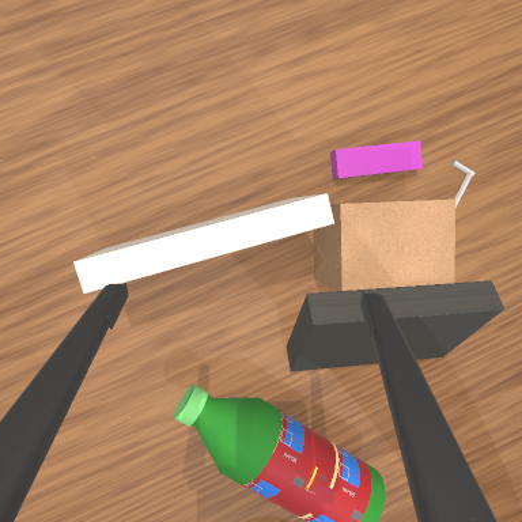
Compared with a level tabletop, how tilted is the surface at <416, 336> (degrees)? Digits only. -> 52
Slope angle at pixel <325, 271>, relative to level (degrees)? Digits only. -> 90
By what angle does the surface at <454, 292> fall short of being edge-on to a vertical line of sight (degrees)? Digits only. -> 52
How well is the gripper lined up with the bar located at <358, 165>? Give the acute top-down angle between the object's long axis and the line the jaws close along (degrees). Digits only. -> 9
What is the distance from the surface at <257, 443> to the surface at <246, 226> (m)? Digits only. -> 0.174
